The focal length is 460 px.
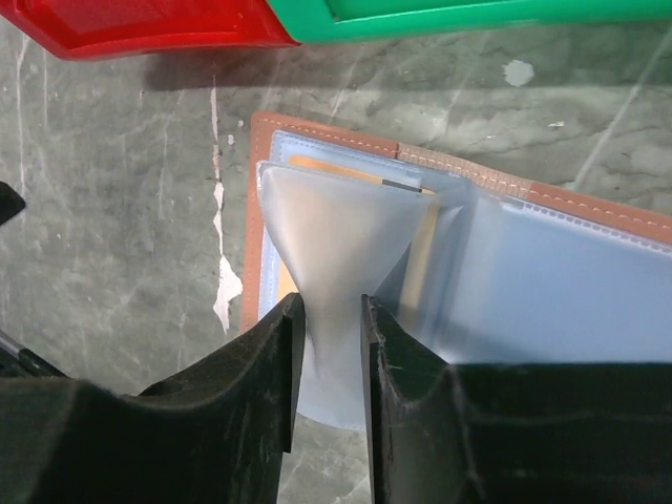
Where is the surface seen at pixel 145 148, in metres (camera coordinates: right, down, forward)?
(-0.090, -0.049, 0.218)

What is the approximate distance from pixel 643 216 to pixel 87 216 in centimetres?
27.0

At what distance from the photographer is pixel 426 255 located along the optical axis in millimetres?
138

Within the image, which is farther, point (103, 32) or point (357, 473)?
point (357, 473)

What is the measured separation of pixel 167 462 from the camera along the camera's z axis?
51mm

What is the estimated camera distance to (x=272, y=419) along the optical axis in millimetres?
95

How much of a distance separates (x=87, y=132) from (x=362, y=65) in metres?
0.17

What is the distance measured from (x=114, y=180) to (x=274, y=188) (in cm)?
13.7

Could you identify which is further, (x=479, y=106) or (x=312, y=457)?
(x=312, y=457)

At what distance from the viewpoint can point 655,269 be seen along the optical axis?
0.11 metres

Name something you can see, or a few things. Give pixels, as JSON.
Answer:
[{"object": "yellow-orange credit card", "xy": [344, 169]}]

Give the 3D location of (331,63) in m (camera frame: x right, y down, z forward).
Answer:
(-0.002, -0.062, 0.149)

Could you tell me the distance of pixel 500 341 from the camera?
0.14 metres

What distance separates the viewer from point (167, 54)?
0.631 ft

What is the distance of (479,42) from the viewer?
0.12m

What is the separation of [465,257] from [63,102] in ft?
0.76

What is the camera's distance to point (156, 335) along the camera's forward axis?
0.26 meters

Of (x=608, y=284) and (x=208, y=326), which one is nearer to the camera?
(x=608, y=284)
